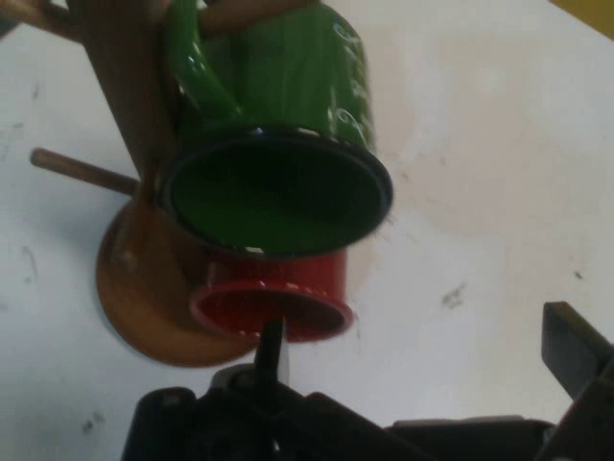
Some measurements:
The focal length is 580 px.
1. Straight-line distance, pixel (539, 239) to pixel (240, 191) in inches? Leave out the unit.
12.1
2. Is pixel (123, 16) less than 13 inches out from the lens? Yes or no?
Yes.
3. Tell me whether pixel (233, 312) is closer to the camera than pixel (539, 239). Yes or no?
Yes.
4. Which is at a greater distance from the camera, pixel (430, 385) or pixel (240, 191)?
pixel (430, 385)
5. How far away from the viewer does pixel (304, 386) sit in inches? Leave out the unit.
16.6
